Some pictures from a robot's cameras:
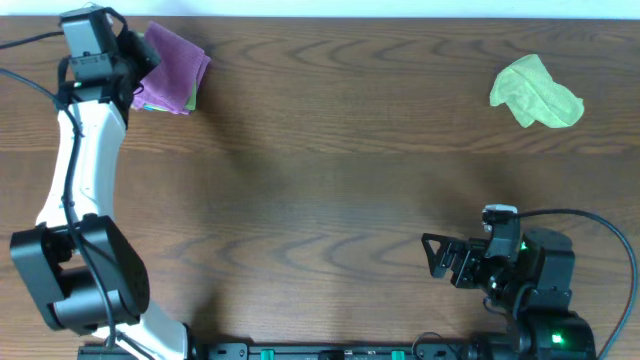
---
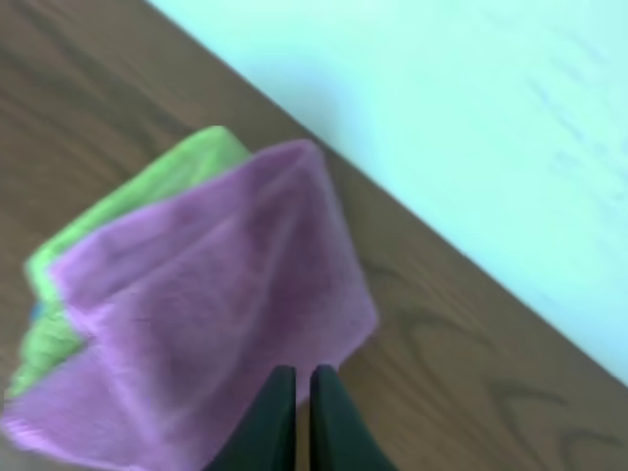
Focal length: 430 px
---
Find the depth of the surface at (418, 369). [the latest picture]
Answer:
14.1 in
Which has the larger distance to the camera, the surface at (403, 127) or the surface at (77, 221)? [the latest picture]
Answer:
The surface at (403, 127)
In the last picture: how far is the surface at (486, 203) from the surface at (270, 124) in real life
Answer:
8.2 in
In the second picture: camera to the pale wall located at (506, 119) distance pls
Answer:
13.1 in
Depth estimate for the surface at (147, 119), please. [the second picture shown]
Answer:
12.4 in
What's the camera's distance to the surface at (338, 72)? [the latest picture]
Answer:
14.1 in
